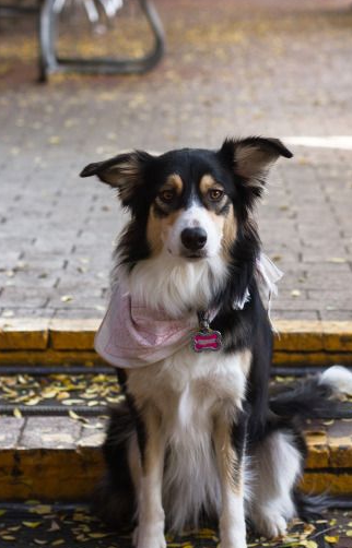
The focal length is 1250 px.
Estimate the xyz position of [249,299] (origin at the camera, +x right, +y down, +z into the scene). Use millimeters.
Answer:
(223, 78, 3761)

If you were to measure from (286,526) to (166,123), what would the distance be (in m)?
5.25

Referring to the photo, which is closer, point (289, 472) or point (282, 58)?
point (289, 472)

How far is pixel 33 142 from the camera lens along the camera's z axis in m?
8.56

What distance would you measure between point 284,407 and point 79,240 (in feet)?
7.15

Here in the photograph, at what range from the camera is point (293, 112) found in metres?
9.52

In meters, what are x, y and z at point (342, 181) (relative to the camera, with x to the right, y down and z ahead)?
(1.00, -0.55, 7.44)

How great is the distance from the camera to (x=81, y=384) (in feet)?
15.8

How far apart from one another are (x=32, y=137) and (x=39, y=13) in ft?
7.35

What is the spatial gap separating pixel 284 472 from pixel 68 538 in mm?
748

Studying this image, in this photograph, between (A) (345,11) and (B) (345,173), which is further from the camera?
(A) (345,11)

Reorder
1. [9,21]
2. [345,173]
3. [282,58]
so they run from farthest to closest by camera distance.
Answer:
[9,21] → [282,58] → [345,173]

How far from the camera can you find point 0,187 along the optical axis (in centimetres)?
733

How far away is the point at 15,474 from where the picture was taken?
433 centimetres

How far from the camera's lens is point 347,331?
15.9ft

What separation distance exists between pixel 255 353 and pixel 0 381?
1413 millimetres

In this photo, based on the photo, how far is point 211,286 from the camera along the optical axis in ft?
12.0

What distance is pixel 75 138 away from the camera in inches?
341

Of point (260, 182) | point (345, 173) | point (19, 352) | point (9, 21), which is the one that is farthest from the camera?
point (9, 21)

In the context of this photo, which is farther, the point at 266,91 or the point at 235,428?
the point at 266,91

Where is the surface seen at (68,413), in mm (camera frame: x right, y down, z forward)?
(-396, 512, 4581)

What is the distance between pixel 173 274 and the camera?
3.64 meters

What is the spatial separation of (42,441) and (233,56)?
8.89 meters
